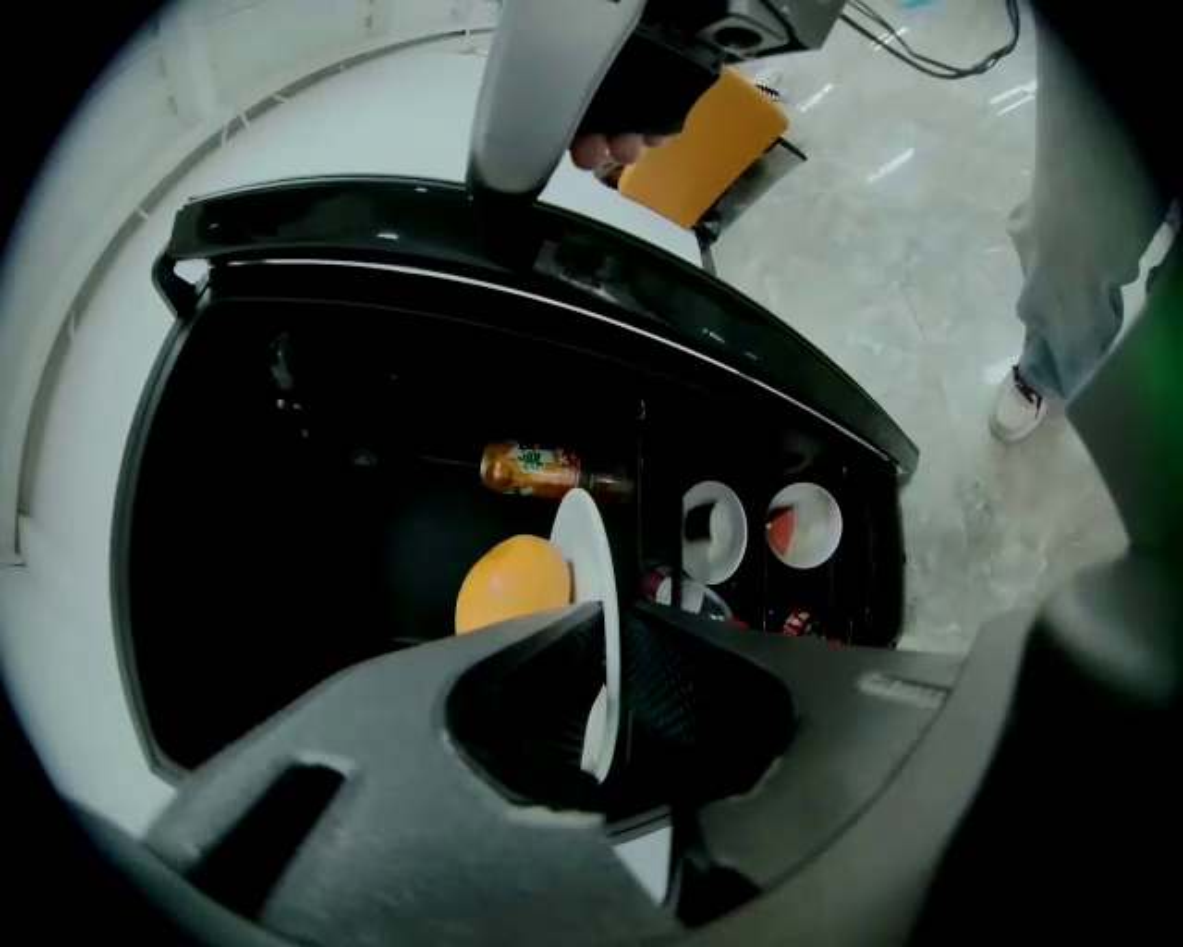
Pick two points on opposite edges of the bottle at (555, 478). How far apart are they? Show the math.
True span: about 5.8 cm
Edge pixels: (553, 498), (560, 448)
Span in the image = sqrt((560 - 553)^2 + (498 - 448)^2) = 50 px
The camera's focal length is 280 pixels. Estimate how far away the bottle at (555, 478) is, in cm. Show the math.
Distance = focal length * true span / span in the image = 280 * 5.8 / 50 = 32.5 cm
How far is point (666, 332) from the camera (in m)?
0.170
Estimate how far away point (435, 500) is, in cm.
37.8
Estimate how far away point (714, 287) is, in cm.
15.3
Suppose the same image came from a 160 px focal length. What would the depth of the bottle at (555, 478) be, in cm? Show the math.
Distance = focal length * true span / span in the image = 160 * 5.8 / 50 = 18.6 cm
